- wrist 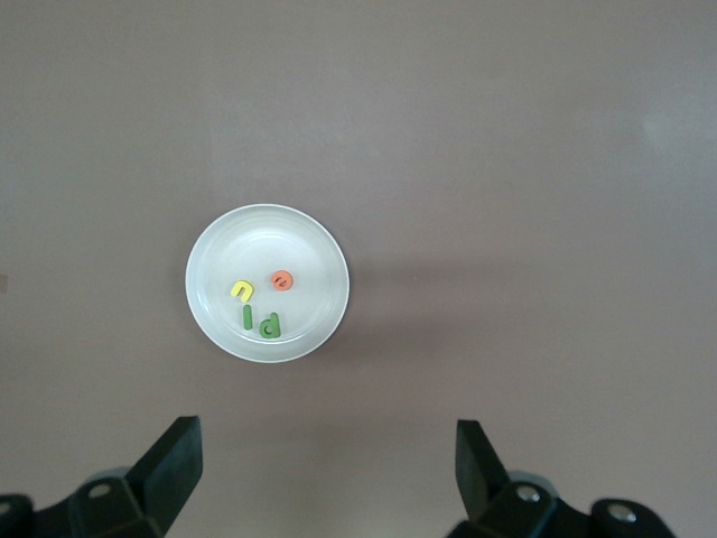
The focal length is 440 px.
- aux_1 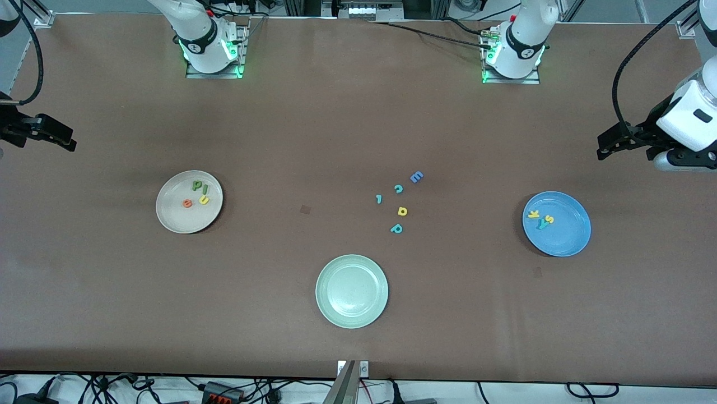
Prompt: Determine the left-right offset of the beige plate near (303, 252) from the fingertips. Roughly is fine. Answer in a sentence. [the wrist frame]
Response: I'd say 6 centimeters left.

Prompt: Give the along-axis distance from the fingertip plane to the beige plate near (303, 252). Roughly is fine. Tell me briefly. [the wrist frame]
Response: About 39 centimeters, forward only.

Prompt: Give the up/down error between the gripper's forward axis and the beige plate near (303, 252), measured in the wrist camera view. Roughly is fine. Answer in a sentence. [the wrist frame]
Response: Jog 4 centimeters up.

